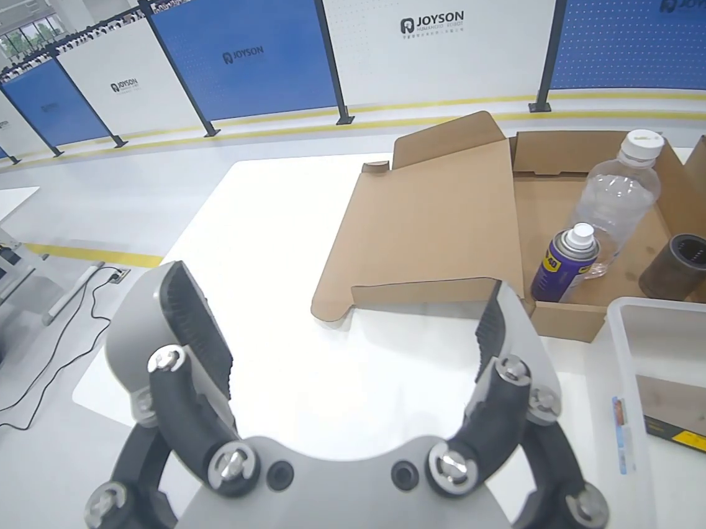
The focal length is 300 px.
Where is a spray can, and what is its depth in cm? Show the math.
Pixel: (573, 249)
Edges: (546, 252), (583, 275)
Size in pixels = √((583 − 546)² + (275 − 252)²) = 44 px
True size ≈ 4.2 cm
Distance = focal length × true size / size in pixels = 300 × 4.2 / 44 = 28.6 cm
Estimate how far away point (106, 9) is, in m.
2.896
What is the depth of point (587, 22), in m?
1.616
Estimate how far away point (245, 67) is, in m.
2.437
